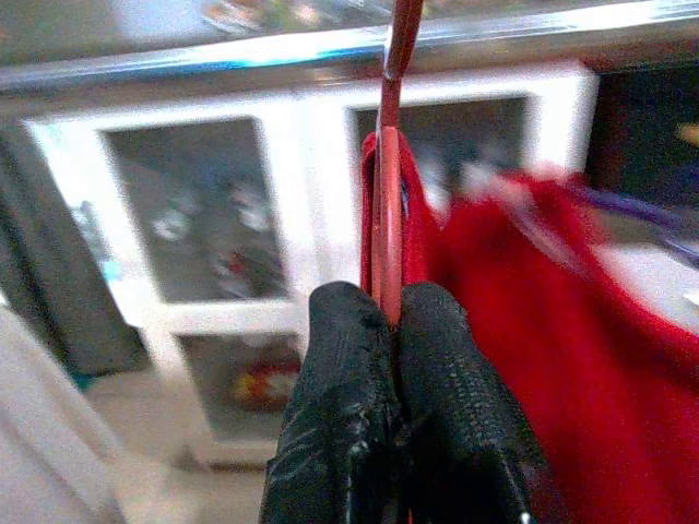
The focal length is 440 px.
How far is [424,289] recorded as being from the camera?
3.47 inches

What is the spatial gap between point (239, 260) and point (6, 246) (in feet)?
2.051

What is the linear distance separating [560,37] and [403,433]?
14.2 cm

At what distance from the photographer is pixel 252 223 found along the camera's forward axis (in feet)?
2.772

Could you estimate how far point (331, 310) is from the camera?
7.9 centimetres

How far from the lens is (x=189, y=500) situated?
36.27 inches

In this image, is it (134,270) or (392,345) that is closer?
(392,345)

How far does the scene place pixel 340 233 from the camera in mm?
694

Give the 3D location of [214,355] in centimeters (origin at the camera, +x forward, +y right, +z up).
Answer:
(90.7, -27.8, -20.4)

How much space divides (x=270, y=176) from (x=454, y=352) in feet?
2.060

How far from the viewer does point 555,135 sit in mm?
584

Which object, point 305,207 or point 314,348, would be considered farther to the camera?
point 305,207

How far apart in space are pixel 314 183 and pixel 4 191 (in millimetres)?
798

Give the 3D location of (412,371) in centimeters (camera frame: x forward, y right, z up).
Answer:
(6.9, 1.0, -1.8)

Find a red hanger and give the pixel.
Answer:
(386, 207)

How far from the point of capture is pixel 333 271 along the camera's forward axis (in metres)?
0.726

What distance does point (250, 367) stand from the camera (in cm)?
102.1

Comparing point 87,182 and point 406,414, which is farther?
point 87,182
